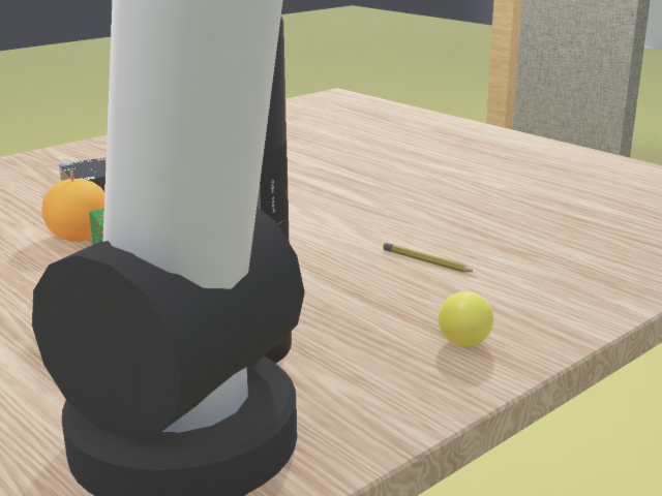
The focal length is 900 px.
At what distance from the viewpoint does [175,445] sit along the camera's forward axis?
0.48m

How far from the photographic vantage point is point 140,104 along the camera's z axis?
418mm

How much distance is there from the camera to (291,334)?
655 mm

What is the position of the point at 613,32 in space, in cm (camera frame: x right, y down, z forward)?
(63.2, -48.2, 201.2)

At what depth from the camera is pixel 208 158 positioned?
428 mm

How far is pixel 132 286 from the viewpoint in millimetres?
437

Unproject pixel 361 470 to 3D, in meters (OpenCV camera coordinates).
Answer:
(0.018, 0.129, 0.520)

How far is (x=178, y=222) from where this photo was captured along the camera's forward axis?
44.1 centimetres

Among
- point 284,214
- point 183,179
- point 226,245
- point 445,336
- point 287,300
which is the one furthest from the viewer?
point 445,336

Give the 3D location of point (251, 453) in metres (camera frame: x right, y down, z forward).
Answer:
(-0.043, 0.111, 0.488)

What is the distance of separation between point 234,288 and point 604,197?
590mm

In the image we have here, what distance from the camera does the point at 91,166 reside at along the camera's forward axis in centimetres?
97.1

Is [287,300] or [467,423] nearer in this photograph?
[287,300]

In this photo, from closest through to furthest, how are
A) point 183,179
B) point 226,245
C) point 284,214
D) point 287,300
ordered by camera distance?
point 183,179 < point 226,245 < point 287,300 < point 284,214

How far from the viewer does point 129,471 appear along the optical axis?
0.47m

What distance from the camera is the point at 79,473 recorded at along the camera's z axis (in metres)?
0.50

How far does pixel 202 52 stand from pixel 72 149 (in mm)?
778

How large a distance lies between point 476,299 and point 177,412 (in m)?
0.26

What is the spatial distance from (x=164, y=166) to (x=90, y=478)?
0.603 feet

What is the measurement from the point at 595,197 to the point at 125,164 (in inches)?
25.23

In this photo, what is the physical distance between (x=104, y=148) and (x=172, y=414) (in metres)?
0.74

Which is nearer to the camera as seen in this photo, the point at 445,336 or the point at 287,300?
the point at 287,300

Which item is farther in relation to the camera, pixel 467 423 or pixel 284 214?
pixel 284 214
